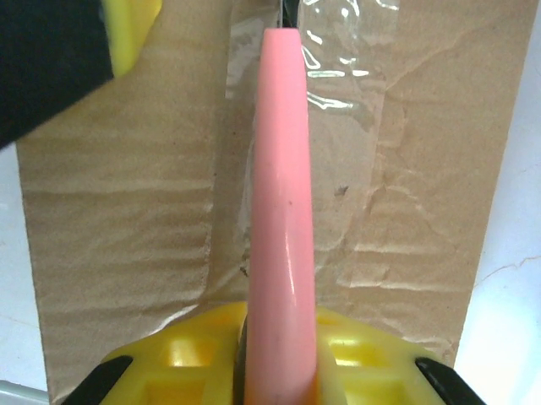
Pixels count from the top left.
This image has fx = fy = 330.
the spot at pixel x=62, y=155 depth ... 3.1 inches
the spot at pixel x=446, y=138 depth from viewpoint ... 3.8 inches
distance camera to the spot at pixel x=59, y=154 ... 3.1 inches
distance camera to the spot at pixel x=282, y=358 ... 2.2 inches
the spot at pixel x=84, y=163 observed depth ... 3.2 inches
